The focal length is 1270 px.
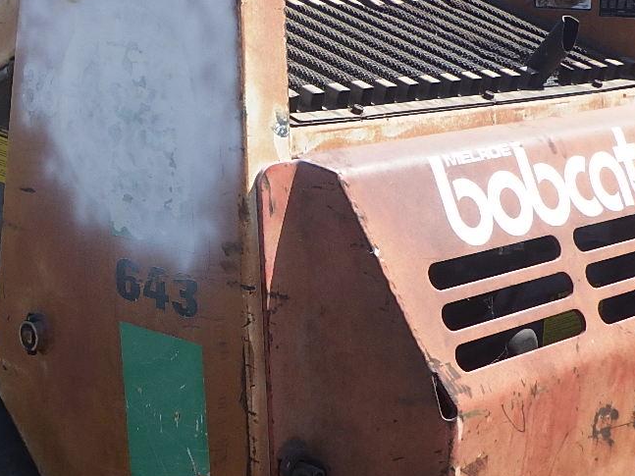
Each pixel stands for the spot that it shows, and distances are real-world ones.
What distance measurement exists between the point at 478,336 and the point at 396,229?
0.83ft

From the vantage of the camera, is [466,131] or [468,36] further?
[468,36]

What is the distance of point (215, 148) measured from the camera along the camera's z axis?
91.7 inches

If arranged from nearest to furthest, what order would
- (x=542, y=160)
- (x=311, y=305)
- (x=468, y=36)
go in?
(x=311, y=305) < (x=542, y=160) < (x=468, y=36)

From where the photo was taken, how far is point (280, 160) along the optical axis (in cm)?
234

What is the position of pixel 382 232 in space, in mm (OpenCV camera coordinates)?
(114, -11, 2335)

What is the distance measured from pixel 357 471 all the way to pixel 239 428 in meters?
0.23

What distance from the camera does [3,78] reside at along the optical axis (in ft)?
9.60

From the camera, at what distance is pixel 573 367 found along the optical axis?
2.59 meters

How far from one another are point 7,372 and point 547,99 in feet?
4.56

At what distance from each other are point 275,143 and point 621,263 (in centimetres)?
98

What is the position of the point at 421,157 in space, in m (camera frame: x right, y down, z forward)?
(0.20, -0.16, 2.52)

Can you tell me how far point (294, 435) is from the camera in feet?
7.75

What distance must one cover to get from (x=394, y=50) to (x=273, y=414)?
1.06 m

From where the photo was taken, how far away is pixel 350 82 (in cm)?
269

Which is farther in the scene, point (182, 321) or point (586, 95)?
point (586, 95)

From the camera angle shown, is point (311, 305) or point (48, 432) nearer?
point (311, 305)

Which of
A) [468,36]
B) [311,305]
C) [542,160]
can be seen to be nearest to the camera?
[311,305]

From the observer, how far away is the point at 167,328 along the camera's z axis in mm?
2434

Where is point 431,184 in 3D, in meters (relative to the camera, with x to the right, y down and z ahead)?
(0.21, -0.10, 2.49)

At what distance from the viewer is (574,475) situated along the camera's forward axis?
2.65 meters

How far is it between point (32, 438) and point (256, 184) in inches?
35.8

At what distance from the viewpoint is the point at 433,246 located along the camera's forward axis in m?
2.43
